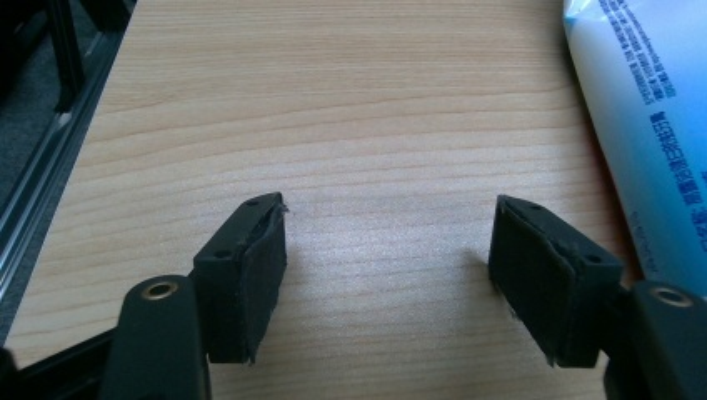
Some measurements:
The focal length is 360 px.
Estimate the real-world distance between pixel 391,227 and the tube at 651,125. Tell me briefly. The distance is about 3.1 inches.
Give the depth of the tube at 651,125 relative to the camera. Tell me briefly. I'd say 4.0 inches.
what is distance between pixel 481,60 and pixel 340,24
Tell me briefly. Roughly 2.5 inches.
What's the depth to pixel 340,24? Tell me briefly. I'd estimate 6.4 inches.
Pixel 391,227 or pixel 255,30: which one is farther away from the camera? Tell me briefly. I'd go with pixel 255,30.
